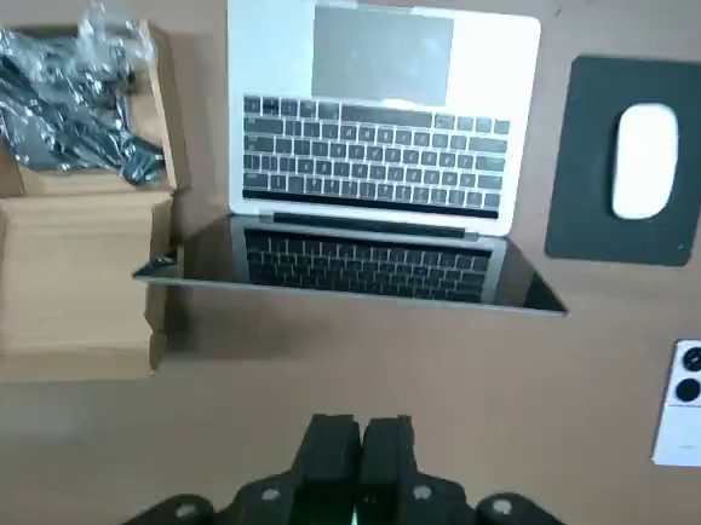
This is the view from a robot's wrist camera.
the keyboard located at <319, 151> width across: 4 inches
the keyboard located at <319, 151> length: 11 inches
